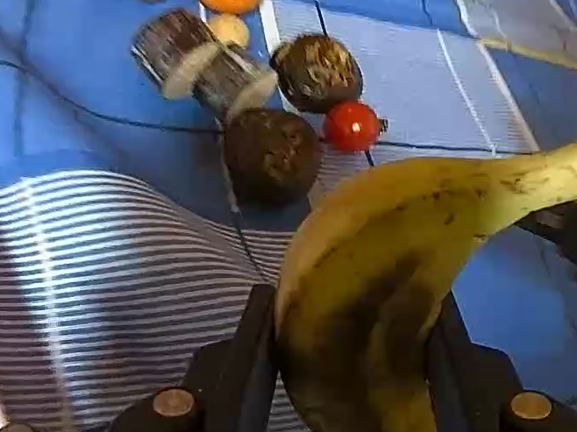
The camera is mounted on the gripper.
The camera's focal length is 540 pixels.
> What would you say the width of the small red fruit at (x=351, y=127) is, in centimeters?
2.6 cm.
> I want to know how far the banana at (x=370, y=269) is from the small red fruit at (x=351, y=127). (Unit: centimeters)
16.7 cm.
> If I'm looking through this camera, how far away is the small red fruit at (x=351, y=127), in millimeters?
254 mm.
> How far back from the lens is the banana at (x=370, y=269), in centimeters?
9.1 cm.
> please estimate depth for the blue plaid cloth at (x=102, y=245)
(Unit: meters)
0.157 m.
